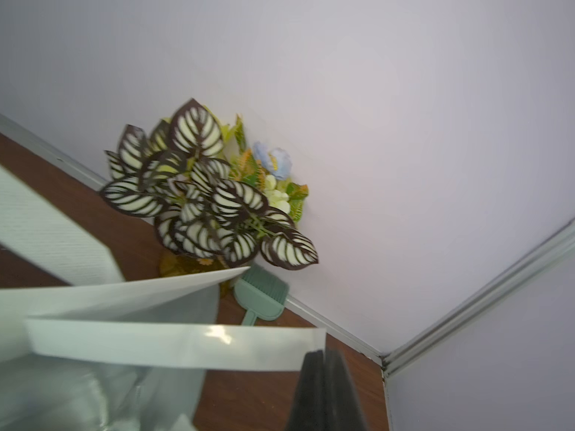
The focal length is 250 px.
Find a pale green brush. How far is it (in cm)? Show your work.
Location: (260, 290)
Edges: (236, 298), (288, 286)
Size in pixels = sqrt((288 - 236)^2 + (298 - 286)^2) = 53 px
Actual size ≈ 12.2 cm
Distance = focal length * actual size / size in pixels = 250 * 12.2 / 53 = 57.5 cm
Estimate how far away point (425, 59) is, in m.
0.38
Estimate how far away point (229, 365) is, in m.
0.10
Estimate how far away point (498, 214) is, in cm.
47.5
